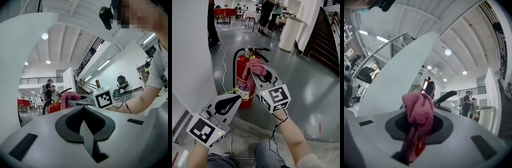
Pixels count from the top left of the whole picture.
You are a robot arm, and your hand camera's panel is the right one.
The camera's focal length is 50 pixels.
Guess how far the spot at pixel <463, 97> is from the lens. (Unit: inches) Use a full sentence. Looking through the camera, the spot at pixel <463, 97> is about 73.4 in away.
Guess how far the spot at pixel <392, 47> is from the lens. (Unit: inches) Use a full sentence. Looking through the camera, the spot at pixel <392, 47> is about 26.8 in away.
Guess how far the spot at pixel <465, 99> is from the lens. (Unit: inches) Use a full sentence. Looking through the camera, the spot at pixel <465, 99> is about 69.3 in away.
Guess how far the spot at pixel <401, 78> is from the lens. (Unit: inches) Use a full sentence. Looking through the camera, the spot at pixel <401, 78> is about 14.7 in away.
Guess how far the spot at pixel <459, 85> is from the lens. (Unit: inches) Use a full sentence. Looking through the camera, the spot at pixel <459, 85> is about 229.5 in away.
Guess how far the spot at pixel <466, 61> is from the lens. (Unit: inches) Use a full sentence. Looking through the camera, the spot at pixel <466, 61> is about 177.8 in away.
